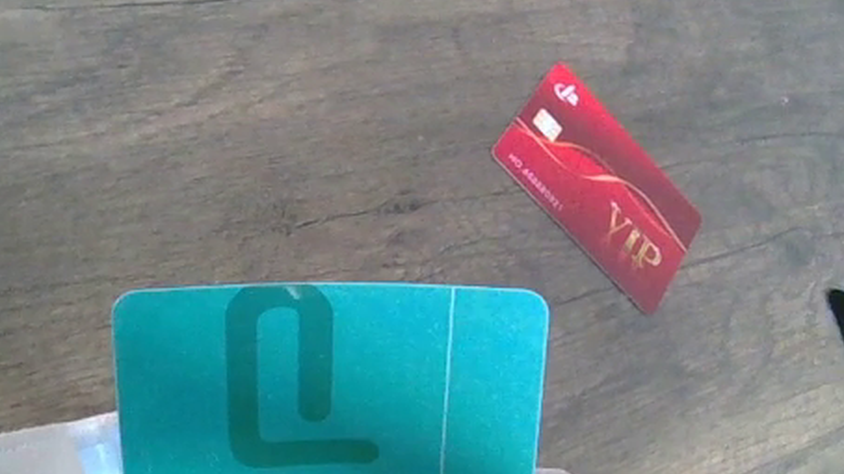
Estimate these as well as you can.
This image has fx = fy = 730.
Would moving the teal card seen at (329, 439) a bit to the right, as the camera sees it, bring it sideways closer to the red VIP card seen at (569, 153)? Yes.
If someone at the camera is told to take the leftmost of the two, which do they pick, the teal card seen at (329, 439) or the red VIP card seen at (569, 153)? The teal card.
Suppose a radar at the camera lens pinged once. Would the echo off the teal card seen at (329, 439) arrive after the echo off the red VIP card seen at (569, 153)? No.
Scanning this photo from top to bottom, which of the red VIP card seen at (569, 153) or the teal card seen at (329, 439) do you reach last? The teal card.
